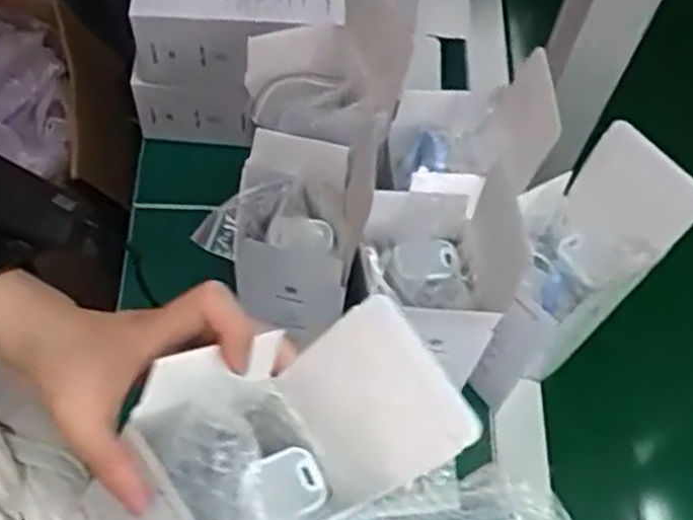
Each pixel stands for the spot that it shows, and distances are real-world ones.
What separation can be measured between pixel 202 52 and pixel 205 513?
1.360 ft

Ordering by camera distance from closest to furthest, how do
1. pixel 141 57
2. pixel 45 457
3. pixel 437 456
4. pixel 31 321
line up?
pixel 437 456
pixel 31 321
pixel 45 457
pixel 141 57

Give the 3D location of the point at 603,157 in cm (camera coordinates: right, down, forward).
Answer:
(14.9, -5.9, 47.0)

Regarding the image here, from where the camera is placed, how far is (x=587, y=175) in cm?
48.4

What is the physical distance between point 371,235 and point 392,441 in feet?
0.662

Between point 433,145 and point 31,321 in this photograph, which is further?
point 433,145

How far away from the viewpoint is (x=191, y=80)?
2.165 ft

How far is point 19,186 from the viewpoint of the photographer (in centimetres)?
38.7

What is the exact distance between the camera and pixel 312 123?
519 mm

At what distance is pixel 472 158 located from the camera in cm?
51.6

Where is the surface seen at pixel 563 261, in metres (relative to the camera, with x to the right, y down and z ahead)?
(0.137, 0.001, 0.506)

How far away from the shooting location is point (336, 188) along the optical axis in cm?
51.2

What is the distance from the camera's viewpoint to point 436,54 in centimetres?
73.1

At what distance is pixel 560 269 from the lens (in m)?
0.505

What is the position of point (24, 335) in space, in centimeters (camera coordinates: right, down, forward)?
(-14.5, 3.4, 36.1)

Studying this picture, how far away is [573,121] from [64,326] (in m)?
0.430

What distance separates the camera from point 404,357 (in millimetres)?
312

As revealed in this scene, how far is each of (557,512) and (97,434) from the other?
359 millimetres

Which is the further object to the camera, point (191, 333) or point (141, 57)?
point (141, 57)

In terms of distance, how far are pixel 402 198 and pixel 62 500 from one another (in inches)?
10.58

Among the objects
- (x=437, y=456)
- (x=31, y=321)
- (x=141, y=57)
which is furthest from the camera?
(x=141, y=57)

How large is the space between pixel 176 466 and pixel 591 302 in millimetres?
284

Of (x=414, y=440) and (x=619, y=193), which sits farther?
(x=619, y=193)
